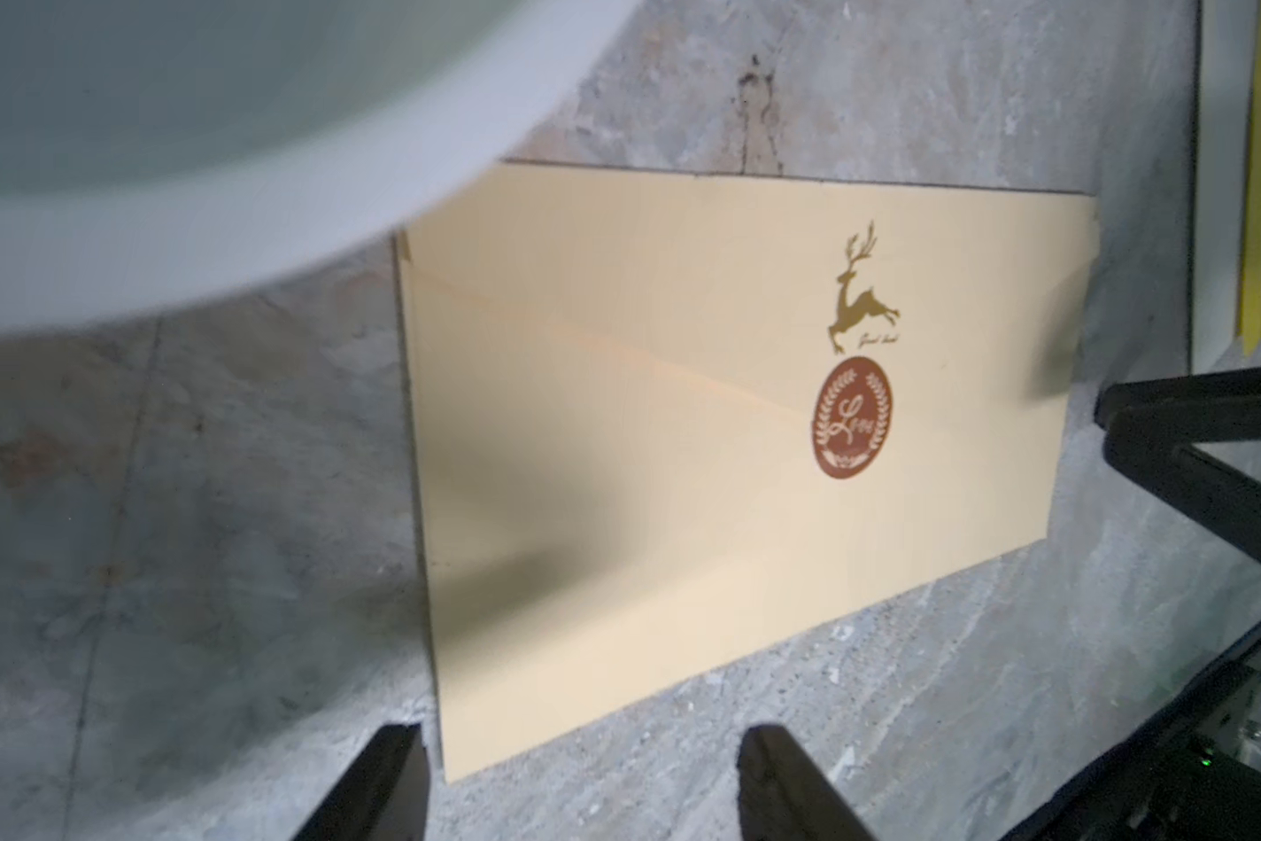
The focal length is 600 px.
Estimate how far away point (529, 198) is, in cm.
10.7
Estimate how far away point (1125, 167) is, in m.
0.193
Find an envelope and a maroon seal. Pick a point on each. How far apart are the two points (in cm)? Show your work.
Envelope: pixel (737, 385), depth ≈ 13.7 cm
Maroon seal: pixel (854, 403), depth ≈ 15.7 cm
Offset in the image plane ≈ 3.7 cm
Depth offset = 15.7 - 13.7 = 2.0 cm
Total distance = √(offset in the image plane² + depth offset²) = √(3.7² + 2.0²) = 4.2 cm
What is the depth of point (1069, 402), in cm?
20.6
